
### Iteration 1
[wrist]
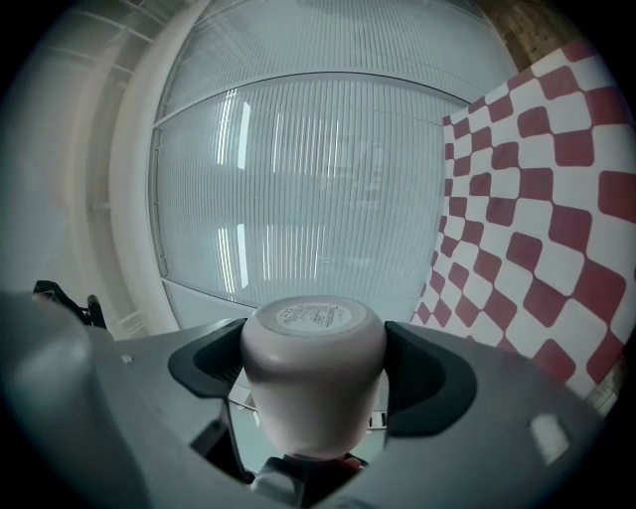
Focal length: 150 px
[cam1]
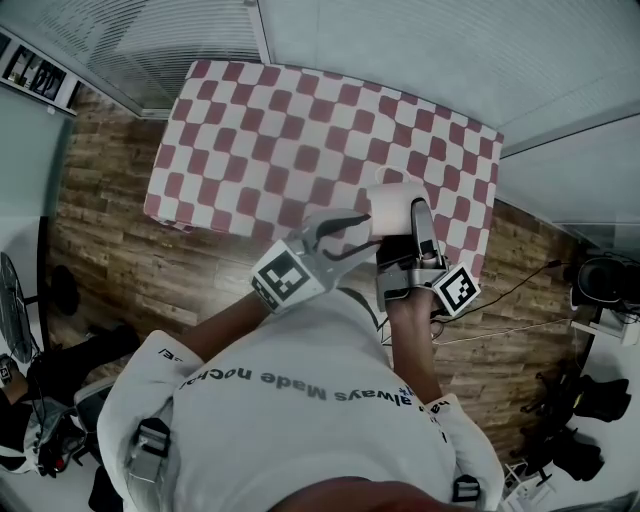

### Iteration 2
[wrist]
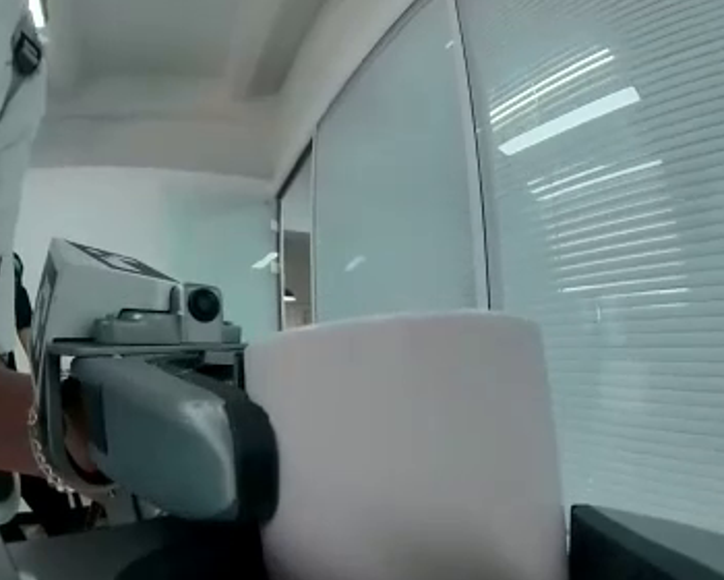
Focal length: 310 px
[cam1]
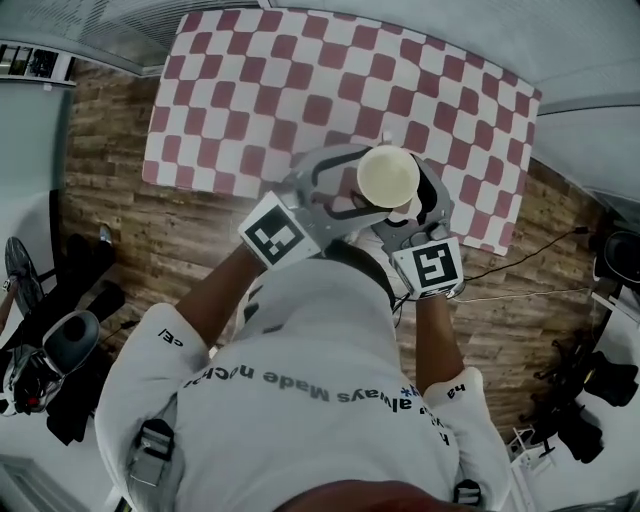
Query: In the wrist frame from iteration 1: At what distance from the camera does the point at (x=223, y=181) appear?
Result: 25.7 inches
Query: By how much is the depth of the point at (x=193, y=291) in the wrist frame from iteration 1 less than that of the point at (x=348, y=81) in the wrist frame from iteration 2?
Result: 32.9 inches
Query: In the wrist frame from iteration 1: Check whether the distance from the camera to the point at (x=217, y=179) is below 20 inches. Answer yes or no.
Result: no
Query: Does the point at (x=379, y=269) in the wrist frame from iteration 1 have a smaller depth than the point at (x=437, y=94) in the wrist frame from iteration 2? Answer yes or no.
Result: yes
